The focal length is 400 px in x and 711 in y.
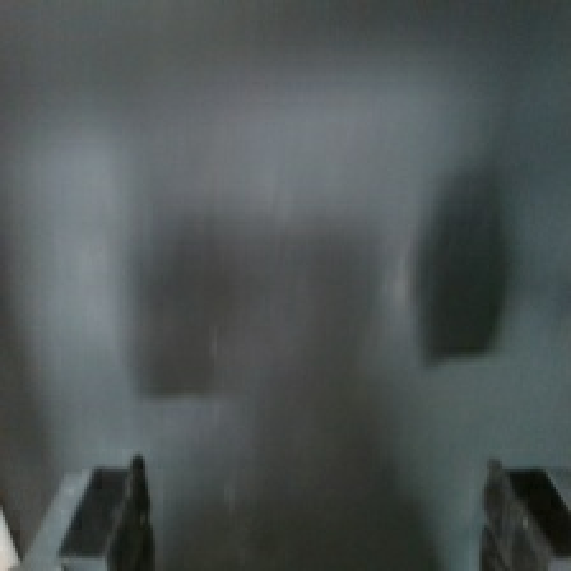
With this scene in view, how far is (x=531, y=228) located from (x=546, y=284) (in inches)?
0.42

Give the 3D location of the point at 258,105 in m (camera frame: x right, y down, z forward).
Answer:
(-0.006, -0.018, 0.075)

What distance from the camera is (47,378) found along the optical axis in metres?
0.093

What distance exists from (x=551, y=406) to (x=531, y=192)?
4.0 cm

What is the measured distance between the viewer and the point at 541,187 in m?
0.083

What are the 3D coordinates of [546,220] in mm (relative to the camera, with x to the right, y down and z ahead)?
(55, -7, 86)

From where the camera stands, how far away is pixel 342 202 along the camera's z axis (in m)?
0.082

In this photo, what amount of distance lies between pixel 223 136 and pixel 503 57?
0.052 meters

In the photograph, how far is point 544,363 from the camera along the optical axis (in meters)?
0.100

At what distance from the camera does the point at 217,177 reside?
79mm

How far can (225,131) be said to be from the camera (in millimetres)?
76

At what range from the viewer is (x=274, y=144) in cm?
7.7

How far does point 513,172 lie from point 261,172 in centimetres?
5.1

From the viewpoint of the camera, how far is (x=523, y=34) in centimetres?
7.3

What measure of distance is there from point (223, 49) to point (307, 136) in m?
0.018

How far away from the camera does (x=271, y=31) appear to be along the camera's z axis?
0.071 metres

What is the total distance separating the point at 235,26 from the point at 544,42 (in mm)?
56

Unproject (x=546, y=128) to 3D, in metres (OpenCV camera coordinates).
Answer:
(0.050, -0.017, 0.079)
